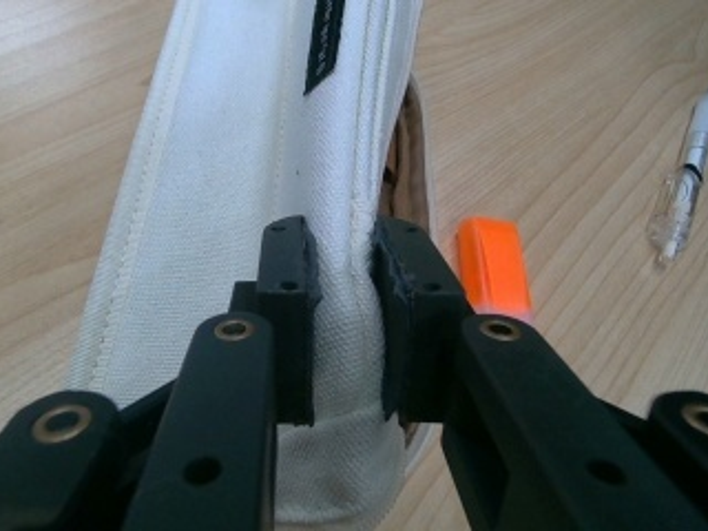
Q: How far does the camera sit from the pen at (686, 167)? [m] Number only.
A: 0.262
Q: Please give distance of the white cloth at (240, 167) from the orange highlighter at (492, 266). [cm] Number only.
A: 10.6
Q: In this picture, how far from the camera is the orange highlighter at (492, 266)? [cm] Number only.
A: 18.9
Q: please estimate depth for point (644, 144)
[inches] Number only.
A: 10.7
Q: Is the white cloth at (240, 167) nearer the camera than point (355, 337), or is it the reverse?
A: point (355, 337)
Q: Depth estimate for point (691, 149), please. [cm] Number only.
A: 27.1
